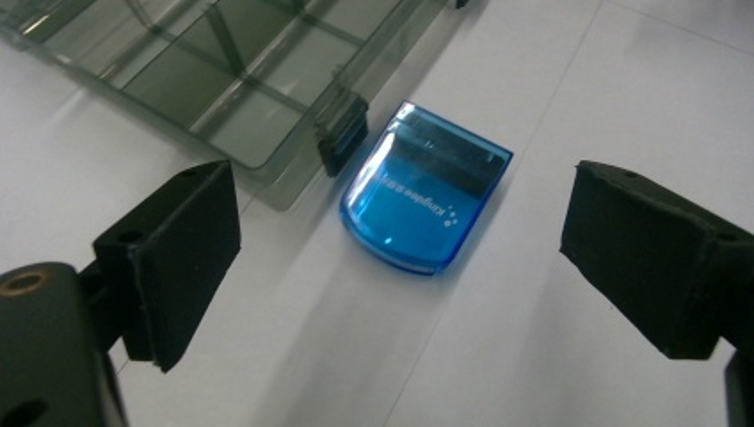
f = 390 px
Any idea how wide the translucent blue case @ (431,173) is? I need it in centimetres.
Roughly 4.7cm

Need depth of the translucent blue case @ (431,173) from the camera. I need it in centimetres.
Roughly 14.9cm

